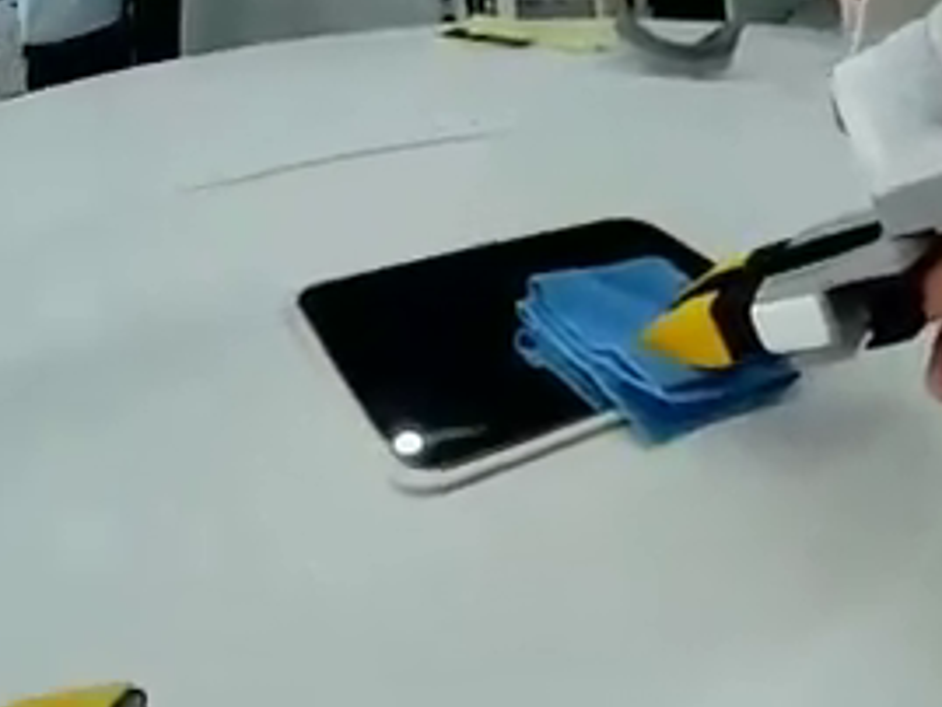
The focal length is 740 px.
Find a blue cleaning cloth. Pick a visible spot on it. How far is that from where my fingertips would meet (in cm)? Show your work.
Where the fingertips would meet: pixel (520, 658), depth: about 12.4 cm
Blue cleaning cloth: pixel (586, 320), depth: about 34.3 cm
Forward = object depth - fingertip depth = 34.3 - 12.4 = 21.9 cm
Right of the fingertips: about 2.6 cm
Down from the fingertips: about -7.5 cm
Total distance = sqrt(forward^2 + right^2 + down^2) = sqrt(21.9^2 + 2.6^2 + (-7.5)^2) = 23.3 cm
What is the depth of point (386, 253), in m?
0.439
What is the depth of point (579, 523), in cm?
26.9
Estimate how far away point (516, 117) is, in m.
0.697
